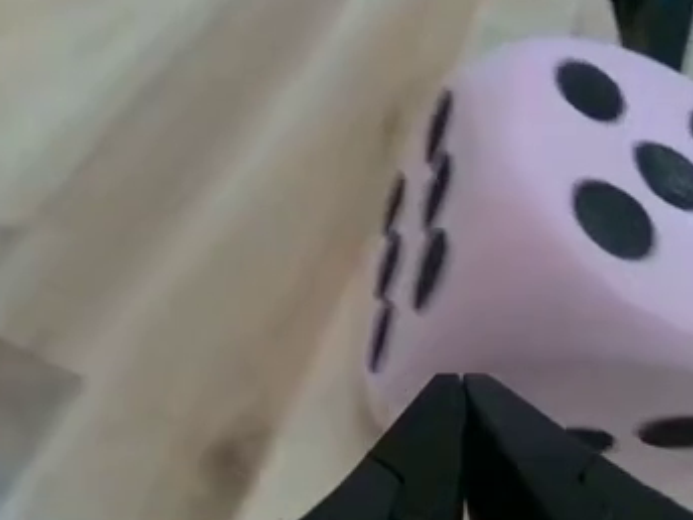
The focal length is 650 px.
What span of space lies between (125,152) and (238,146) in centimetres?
3.1

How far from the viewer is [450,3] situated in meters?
0.273

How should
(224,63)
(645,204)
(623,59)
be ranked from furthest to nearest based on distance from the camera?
1. (224,63)
2. (623,59)
3. (645,204)

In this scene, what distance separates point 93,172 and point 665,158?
139 mm

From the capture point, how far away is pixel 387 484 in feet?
0.217

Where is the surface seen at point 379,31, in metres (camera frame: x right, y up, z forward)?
(0.013, 0.085, 0.247)

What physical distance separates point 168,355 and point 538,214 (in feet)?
0.312

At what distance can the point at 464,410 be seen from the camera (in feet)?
0.289

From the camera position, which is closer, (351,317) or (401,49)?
(351,317)

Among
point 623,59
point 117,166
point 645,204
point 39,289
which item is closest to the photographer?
point 645,204

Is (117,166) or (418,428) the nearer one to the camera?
(418,428)

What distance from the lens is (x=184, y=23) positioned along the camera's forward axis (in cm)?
21.9

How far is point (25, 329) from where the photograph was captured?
15.1 cm

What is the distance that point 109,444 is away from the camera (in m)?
0.143

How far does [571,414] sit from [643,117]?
0.060 meters

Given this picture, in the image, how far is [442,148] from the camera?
12.9 cm

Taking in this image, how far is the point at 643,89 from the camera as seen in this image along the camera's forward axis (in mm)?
131

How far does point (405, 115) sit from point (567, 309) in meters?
0.139

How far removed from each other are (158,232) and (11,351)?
4.5 centimetres

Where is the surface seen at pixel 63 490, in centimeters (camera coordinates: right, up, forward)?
(-5.7, -4.7, 13.5)

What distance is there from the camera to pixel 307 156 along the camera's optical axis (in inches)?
8.01

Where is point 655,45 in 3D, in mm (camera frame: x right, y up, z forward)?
(82, 57, 167)

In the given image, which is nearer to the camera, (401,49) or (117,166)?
(117,166)
